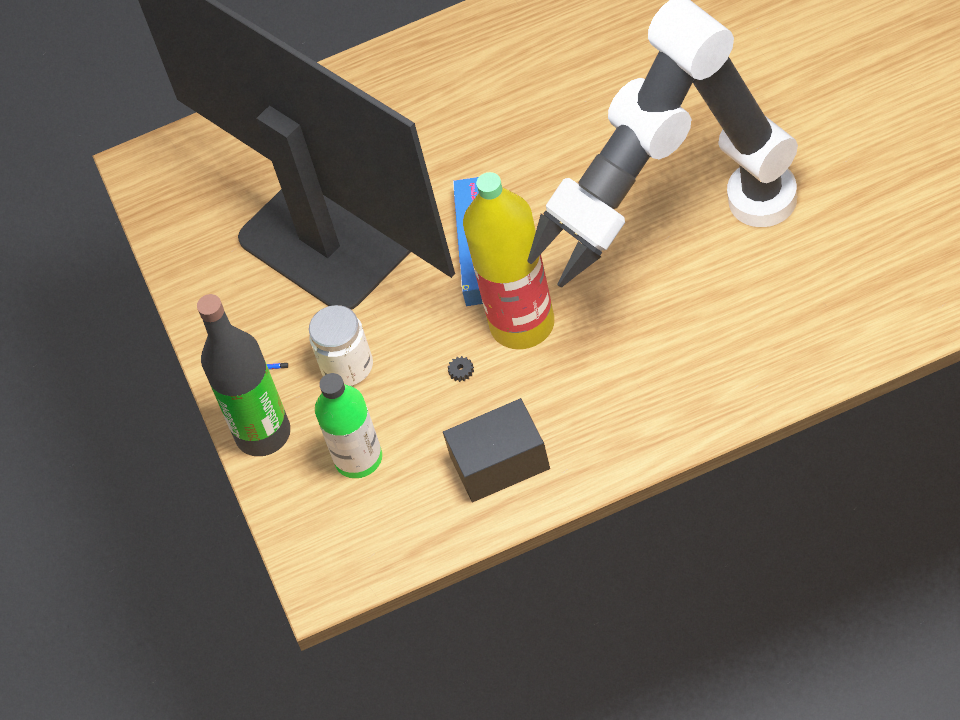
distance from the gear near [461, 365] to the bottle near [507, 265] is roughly 21 cm
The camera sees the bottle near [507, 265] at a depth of 318 cm.
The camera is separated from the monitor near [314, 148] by 327 cm.
